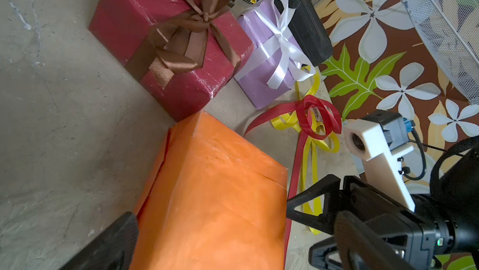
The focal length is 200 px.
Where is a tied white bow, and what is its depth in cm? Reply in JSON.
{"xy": [278, 42], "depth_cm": 33.0}
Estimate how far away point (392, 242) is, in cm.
16.4
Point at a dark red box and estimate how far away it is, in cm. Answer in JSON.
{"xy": [140, 1], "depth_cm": 18.3}
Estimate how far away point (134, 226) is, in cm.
9.3
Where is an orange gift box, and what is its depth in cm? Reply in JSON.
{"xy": [209, 212], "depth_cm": 16.0}
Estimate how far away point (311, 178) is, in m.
0.423
